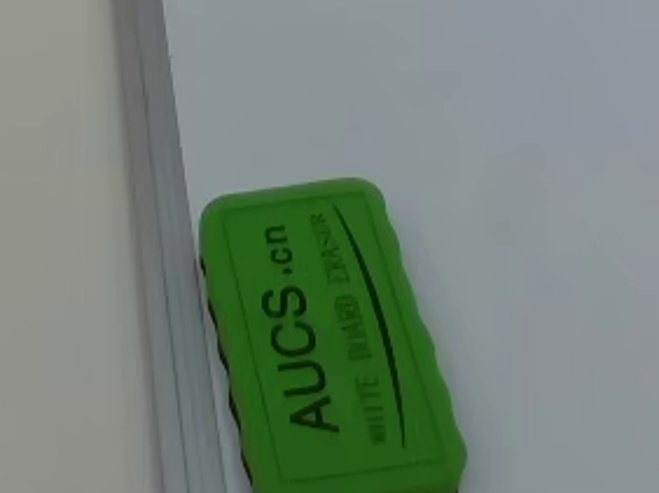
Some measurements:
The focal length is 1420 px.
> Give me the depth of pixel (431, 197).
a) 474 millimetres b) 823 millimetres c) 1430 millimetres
a
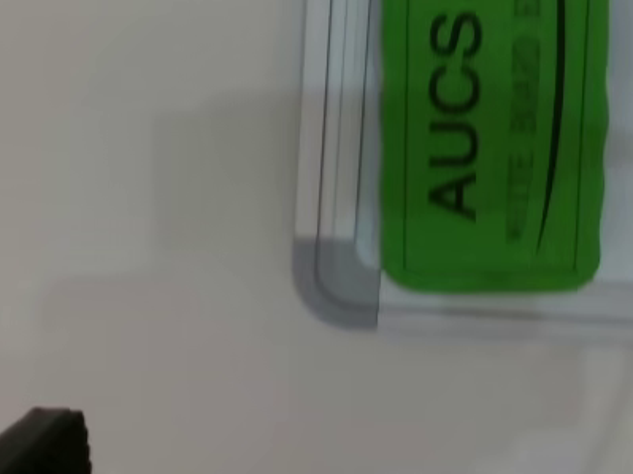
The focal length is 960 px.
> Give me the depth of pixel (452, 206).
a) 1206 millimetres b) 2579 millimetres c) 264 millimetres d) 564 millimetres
c
